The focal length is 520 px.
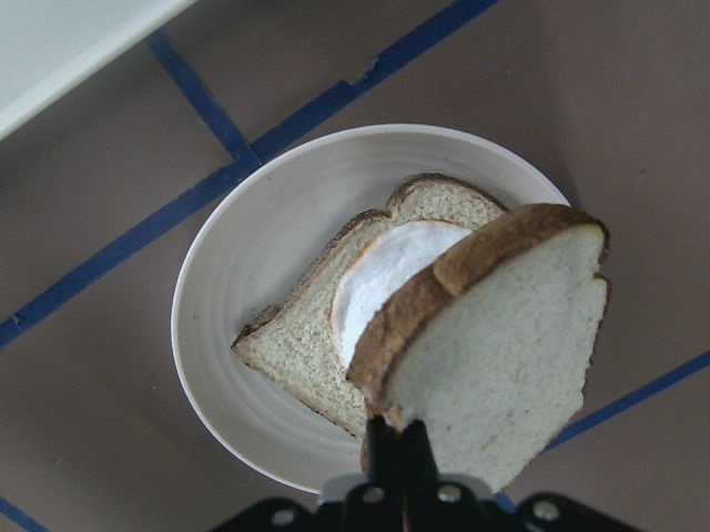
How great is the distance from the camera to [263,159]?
22.7 cm

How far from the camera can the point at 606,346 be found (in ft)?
0.93

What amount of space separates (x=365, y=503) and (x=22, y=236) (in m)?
0.20

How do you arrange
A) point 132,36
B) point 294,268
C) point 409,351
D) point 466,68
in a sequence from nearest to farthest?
point 409,351 < point 132,36 < point 466,68 < point 294,268

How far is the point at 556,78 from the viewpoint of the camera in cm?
22.3

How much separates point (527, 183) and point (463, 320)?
0.09 metres

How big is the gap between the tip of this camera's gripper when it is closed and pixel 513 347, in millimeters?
50

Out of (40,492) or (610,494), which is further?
(610,494)

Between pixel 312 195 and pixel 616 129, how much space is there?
141 millimetres

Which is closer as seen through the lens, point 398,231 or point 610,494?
point 398,231

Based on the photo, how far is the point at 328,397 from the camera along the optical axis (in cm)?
25.6

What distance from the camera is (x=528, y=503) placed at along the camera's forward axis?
10.7 cm

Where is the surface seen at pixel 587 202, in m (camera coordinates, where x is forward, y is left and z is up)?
(0.248, -0.110, 0.031)

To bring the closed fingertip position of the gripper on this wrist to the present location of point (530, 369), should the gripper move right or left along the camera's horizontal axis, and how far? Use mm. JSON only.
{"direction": "right", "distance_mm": 49}

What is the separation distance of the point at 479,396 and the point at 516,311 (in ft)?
0.11

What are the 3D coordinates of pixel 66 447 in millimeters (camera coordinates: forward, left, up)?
(281, 159, -99)

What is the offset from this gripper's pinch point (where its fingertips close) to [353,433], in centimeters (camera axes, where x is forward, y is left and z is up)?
(10.6, 1.4, -2.9)

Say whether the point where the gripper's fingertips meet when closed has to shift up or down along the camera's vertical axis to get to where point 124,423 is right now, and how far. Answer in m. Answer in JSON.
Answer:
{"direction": "down", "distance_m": 0.028}

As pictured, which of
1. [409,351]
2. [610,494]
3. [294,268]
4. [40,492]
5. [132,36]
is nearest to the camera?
[409,351]

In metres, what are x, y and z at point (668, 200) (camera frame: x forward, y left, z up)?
(0.251, -0.152, 0.032)

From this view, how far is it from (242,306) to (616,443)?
0.24 m

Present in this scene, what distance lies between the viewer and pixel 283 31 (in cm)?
20.7

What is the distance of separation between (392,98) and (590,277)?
0.11 meters

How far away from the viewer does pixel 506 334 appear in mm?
163

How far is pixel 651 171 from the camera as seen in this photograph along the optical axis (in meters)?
0.24

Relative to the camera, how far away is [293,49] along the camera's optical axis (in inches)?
8.27

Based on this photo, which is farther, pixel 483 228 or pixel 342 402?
pixel 342 402
